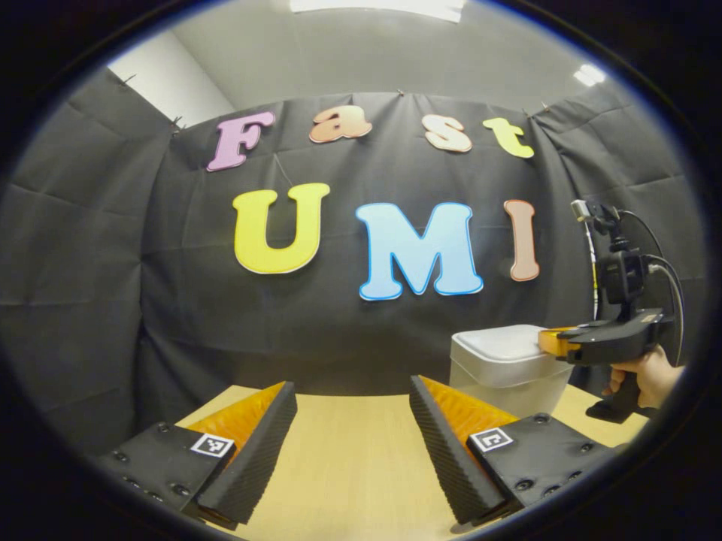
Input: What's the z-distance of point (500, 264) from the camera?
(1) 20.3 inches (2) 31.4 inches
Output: 2
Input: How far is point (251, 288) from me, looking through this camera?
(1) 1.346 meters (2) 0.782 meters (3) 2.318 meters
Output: 2
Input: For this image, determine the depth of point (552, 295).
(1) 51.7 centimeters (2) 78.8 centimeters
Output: 2
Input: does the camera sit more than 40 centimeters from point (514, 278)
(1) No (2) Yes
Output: 2
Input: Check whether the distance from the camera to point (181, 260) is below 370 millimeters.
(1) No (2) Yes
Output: 1
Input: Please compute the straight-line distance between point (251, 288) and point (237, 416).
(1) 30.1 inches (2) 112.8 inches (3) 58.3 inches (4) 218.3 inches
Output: 1
